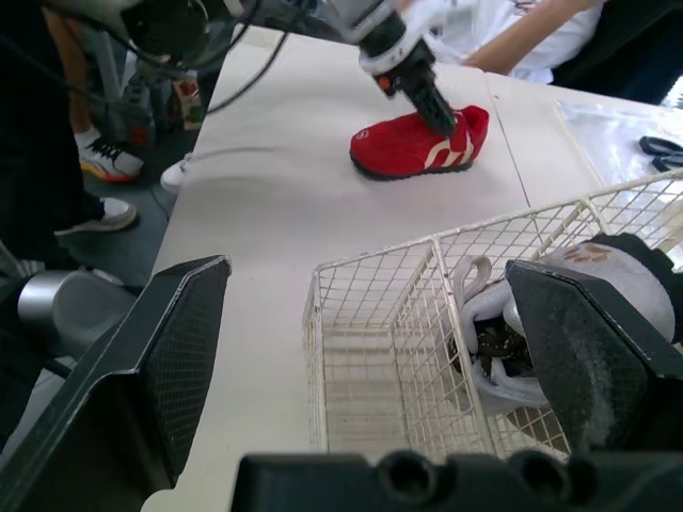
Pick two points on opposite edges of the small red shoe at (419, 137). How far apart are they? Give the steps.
Physical size ≈ 6.1 cm
Opposite edges: (416, 113), (424, 173)
Apparent size = sqrt((424 - 416)^2 + (173 - 113)^2) = 61 px
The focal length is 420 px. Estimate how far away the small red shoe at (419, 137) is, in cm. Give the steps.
Distance from the camera = focal length * physical size / apparent size = 420 * 6.1 / 61 = 42.0 cm
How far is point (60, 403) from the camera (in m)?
0.055
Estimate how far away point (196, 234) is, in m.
0.355
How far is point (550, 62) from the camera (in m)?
0.799
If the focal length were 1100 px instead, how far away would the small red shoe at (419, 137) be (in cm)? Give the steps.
Distance from the camera = focal length * physical size / apparent size = 1100 * 6.1 / 61 = 110.0 cm
